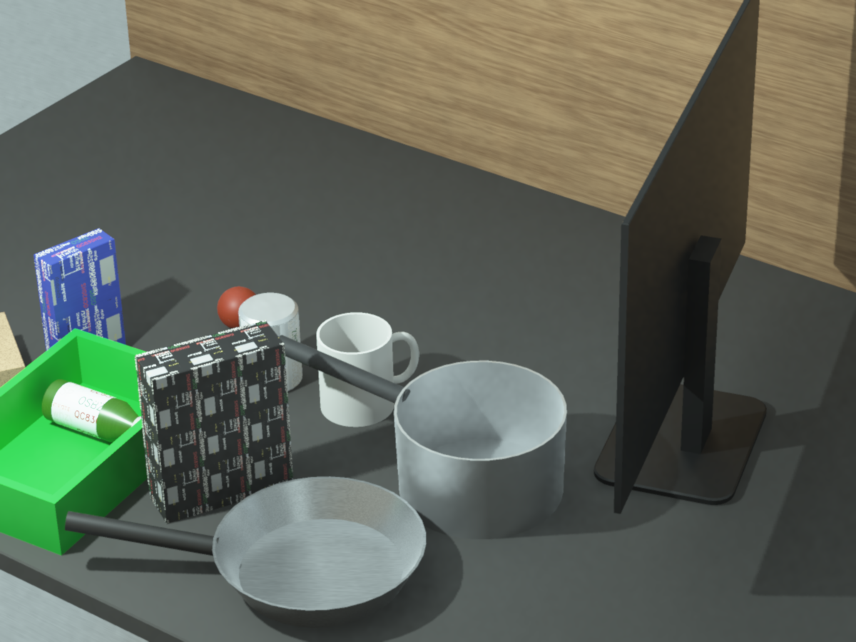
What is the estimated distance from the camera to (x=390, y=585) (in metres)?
2.712

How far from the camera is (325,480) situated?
110.74 inches

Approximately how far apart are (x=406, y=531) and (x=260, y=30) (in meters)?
1.130

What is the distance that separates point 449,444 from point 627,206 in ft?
1.940

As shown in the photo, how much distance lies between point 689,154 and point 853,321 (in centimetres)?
58.0

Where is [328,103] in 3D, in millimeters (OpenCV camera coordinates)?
(-149, -325, 3623)

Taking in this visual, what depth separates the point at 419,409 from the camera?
9.447ft

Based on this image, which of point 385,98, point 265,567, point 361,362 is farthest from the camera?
point 385,98

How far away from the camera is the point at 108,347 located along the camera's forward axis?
9.848 feet

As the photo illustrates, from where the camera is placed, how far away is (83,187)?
3480mm

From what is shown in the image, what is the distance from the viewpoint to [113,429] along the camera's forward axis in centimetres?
292.1

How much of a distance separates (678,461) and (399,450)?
343 millimetres

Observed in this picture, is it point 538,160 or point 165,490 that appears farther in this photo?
point 538,160

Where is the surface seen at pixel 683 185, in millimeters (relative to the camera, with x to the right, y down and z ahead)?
(280, -149, 2659)

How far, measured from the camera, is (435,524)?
2792mm

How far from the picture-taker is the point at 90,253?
3015mm

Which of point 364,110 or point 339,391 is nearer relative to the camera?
point 339,391
